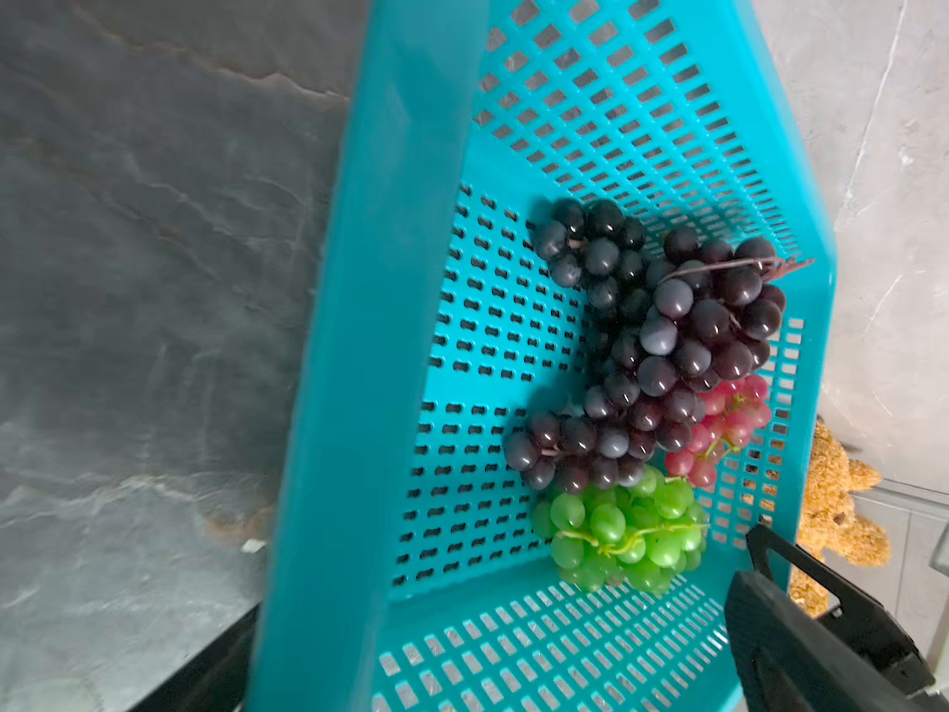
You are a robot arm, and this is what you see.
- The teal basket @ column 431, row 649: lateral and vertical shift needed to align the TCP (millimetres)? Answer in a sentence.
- The in-plane displacement between the gripper axis and the teal basket @ column 431, row 649 amounts to 35 mm left and 73 mm down.
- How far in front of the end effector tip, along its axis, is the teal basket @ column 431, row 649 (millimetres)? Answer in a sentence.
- The axial distance from the jaws to the teal basket @ column 431, row 649 is 35 mm.
